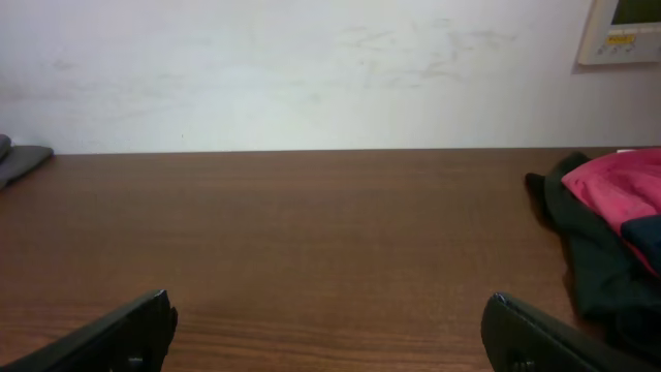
<question>Give me the side offset to the dark cloth at 616,288, measured from the fingertips. In mm, please. Reply in plain English.</question>
<answer>Estimate: 253 mm right.</answer>
<question>How far should the end effector advance along its axis to be level with the dark cloth at 616,288 (mm)? Reply in plain English.</question>
<answer>Approximately 159 mm.</answer>
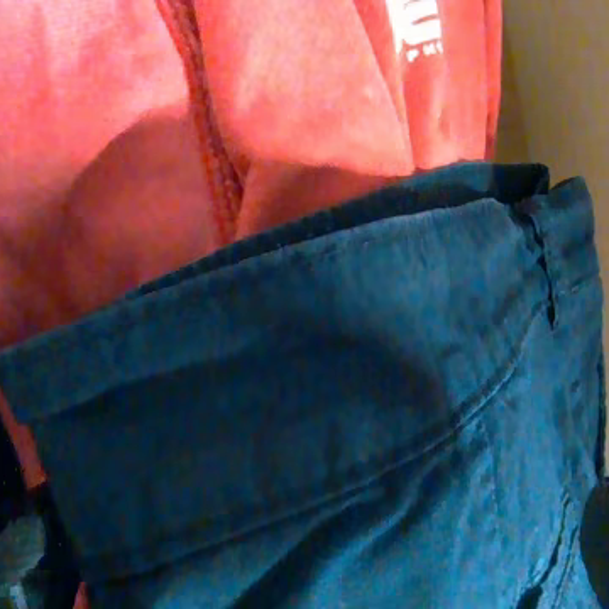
<question>Give me the side offset to the blue cloth at 317,416, measured from the fingertips. In mm, please. Reply in plain English.</question>
<answer>Estimate: 3 mm left.</answer>
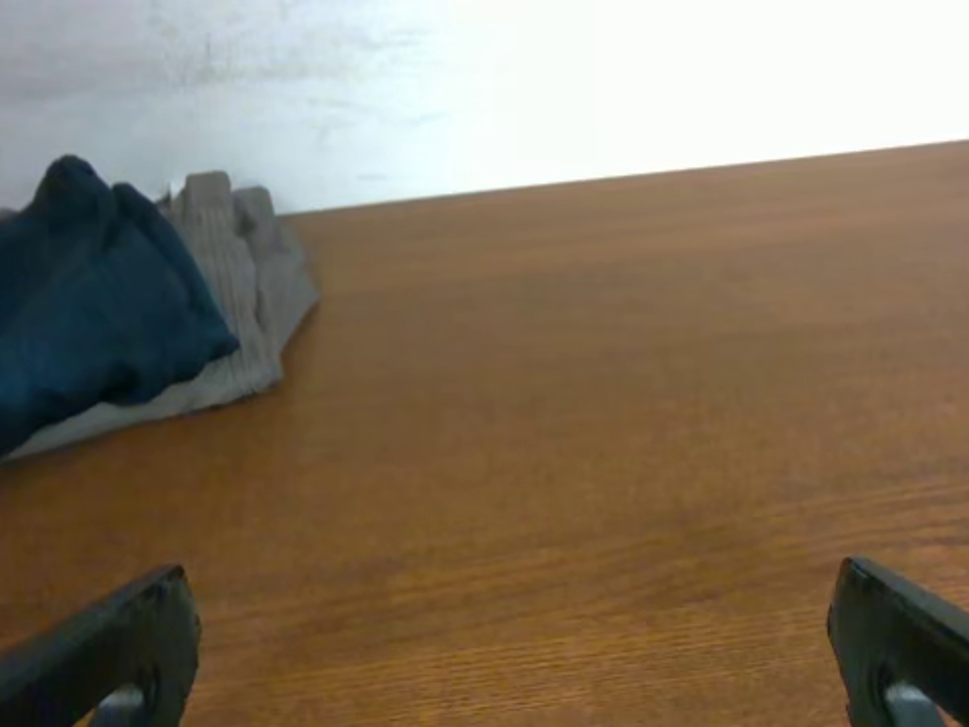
<question>Give me the side offset to the blue cloth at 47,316, measured from the fingertips. In mm, please. Reply in plain English.</question>
<answer>Estimate: 243 mm left.</answer>
